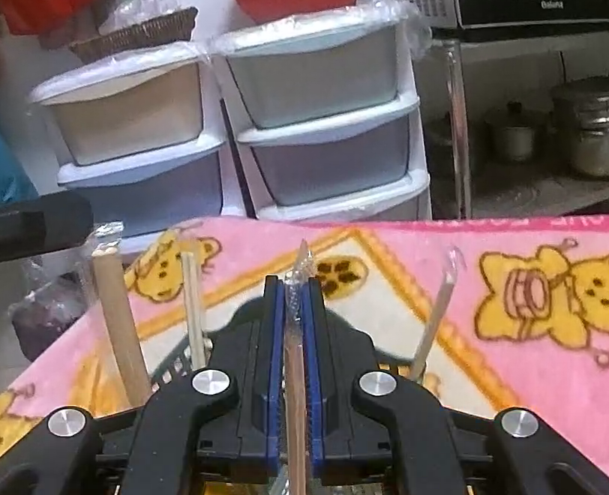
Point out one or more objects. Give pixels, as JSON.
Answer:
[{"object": "plastic-wrapped wooden chopstick", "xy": [296, 473]}]

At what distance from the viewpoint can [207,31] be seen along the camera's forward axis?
96.4cm

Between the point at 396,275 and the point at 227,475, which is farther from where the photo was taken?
the point at 396,275

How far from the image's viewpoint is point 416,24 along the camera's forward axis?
72.6 cm

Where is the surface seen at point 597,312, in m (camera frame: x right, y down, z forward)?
(0.300, 0.078, 0.404)

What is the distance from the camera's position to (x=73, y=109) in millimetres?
734

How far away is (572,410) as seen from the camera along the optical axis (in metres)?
0.321

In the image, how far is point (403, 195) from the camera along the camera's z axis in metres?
0.847

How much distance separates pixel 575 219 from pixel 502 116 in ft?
1.961

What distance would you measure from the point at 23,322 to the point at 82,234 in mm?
1089

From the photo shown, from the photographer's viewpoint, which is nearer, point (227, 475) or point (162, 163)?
point (227, 475)

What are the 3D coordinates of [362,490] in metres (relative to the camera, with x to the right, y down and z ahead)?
(0.035, 0.145, 0.245)

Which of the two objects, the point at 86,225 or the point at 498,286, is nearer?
the point at 86,225

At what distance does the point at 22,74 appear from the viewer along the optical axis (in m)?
0.932

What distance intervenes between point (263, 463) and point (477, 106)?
1230 millimetres

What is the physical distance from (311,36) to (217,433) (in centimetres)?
70.0

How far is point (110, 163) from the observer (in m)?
0.787

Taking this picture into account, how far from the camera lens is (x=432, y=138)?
1058 mm
